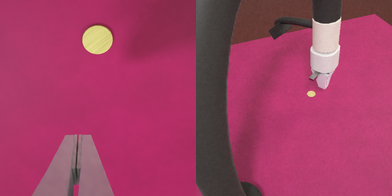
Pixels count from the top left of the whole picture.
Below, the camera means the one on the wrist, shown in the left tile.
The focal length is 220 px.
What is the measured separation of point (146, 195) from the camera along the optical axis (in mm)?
297

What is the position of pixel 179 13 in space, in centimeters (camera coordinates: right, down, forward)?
(5.3, -5.5, 14.8)

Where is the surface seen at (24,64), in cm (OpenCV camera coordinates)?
(-5.6, -2.6, 16.9)

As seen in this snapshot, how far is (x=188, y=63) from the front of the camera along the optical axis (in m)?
0.17

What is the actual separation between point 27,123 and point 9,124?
1.7cm

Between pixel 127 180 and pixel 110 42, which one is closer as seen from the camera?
pixel 110 42

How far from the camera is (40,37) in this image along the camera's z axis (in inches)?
6.13

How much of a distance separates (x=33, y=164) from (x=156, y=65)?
0.17 m

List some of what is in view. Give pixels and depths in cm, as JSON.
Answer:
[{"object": "coin", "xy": [97, 39], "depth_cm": 15.6}]

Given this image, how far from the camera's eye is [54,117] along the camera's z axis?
0.671ft

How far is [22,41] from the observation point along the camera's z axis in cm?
15.7

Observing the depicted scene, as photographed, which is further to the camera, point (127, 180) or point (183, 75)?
point (127, 180)

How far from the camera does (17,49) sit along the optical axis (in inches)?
6.34

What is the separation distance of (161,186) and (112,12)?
0.23m

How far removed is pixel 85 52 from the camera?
164 millimetres

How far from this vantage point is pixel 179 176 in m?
0.27

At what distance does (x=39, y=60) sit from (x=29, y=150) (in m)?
0.11
